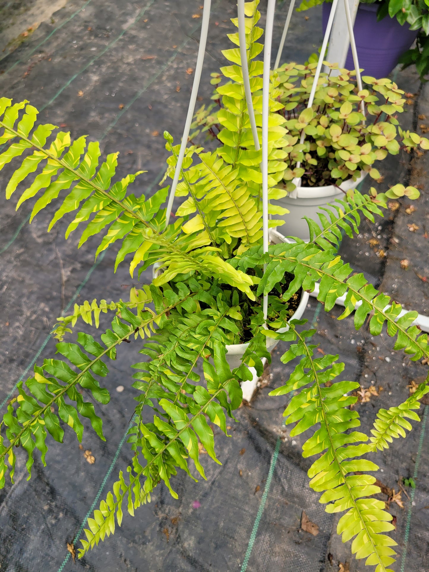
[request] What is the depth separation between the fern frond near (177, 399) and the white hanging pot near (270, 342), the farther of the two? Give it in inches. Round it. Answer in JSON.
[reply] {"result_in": 4}
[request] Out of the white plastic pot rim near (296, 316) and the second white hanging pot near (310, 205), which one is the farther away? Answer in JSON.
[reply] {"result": "second white hanging pot"}
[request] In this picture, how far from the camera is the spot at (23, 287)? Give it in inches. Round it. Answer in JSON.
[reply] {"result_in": 36}
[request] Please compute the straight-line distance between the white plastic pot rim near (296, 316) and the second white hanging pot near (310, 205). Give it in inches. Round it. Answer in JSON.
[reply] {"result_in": 9}
